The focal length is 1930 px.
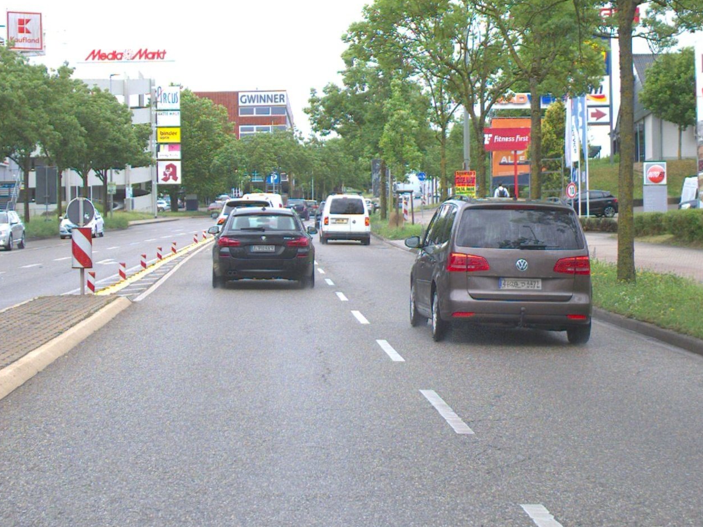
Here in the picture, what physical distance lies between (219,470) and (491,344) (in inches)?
431

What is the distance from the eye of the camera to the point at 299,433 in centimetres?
1285

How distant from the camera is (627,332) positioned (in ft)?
79.2

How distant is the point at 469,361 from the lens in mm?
19085

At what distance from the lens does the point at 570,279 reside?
66.5 feet

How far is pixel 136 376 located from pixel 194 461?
5682mm

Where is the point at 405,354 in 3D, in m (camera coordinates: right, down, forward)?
(0.56, 0.94, 20.17)

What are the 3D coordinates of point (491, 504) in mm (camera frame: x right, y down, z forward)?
(714, 1221, 9916)

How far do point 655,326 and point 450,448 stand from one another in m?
11.8

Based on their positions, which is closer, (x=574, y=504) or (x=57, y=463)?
(x=574, y=504)

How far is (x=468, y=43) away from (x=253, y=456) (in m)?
37.2

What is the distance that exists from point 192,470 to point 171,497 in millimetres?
1016

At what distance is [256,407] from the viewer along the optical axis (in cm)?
1446

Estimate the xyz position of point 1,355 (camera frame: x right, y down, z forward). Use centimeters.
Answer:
(-319, 83, 1758)

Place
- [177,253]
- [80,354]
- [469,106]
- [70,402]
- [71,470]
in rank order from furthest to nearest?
[469,106], [177,253], [80,354], [70,402], [71,470]

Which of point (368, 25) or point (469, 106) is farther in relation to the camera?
point (469, 106)

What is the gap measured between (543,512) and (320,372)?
809cm

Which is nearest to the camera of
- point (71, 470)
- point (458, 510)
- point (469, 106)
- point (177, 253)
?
point (458, 510)

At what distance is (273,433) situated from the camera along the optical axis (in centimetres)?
1280

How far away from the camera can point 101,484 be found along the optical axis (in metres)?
10.6

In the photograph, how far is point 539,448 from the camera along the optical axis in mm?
12185

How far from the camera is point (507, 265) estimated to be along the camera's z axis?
2029 cm

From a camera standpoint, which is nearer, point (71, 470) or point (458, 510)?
point (458, 510)
